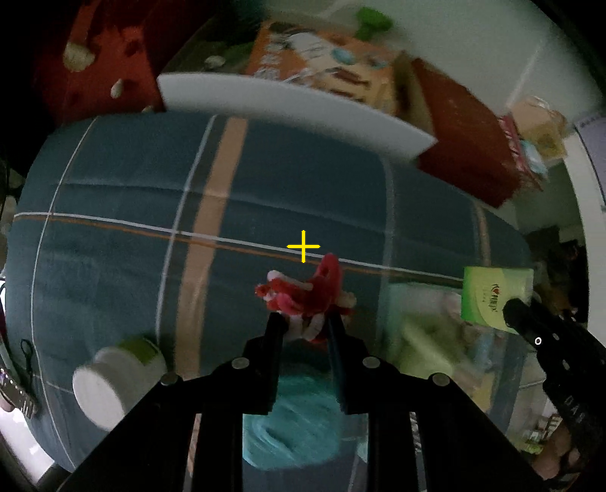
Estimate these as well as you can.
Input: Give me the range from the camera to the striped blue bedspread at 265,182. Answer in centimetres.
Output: 23.8
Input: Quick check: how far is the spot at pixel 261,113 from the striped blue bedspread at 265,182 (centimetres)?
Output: 11.8
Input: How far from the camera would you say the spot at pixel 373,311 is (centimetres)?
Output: 24.9
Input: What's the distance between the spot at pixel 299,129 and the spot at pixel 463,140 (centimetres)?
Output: 31.2
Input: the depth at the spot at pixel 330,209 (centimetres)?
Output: 25.3
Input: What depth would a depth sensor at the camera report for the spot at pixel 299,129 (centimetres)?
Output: 26.3
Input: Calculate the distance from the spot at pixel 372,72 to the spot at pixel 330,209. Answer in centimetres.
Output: 26.3
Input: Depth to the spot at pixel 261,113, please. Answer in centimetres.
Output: 26.6
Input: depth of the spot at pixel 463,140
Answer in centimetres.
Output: 31.3
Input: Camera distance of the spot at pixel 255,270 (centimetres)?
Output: 22.3
